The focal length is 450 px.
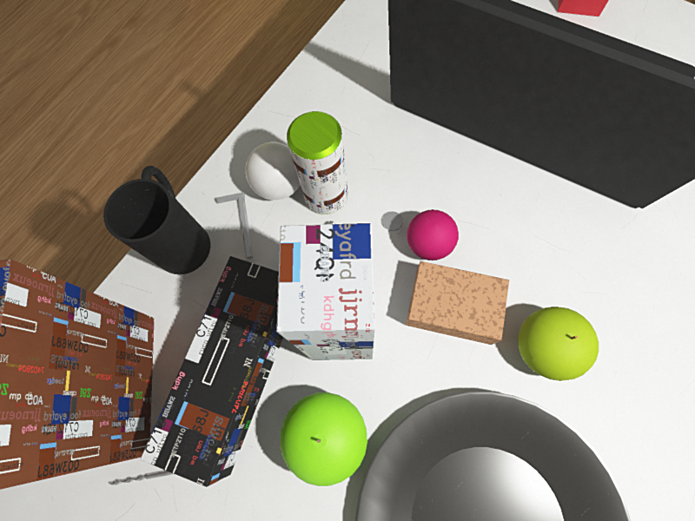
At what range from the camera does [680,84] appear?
334 mm

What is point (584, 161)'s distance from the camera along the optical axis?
1.593 ft

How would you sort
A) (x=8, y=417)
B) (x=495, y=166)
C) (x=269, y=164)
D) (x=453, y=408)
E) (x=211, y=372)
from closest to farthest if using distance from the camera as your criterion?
1. (x=8, y=417)
2. (x=211, y=372)
3. (x=453, y=408)
4. (x=269, y=164)
5. (x=495, y=166)

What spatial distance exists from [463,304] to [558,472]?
18.5cm

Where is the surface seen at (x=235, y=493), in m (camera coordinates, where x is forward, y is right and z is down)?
(0.448, -0.112, 0.235)

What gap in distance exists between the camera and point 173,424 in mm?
402

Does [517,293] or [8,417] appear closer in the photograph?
[8,417]

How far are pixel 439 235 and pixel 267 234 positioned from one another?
20.4 centimetres

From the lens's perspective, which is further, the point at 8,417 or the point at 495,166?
the point at 495,166

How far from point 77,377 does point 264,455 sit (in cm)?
19.6

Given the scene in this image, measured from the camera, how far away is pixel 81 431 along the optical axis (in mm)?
358

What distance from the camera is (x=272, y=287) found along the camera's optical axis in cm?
43.7

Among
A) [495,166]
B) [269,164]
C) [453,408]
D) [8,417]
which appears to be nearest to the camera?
[8,417]

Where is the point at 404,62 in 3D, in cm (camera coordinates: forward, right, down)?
(48.1, 6.1, -21.4)

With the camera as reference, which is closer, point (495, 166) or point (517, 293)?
point (517, 293)

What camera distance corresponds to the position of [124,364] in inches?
17.08

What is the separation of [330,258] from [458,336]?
231mm

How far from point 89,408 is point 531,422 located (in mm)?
405

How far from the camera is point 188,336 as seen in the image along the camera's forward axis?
50.0 cm

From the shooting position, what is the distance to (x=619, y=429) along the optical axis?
0.45 metres

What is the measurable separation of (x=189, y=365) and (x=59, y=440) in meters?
0.12

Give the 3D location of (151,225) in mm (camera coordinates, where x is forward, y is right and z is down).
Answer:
(510, -224, -40)

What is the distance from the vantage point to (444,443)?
44.7 centimetres
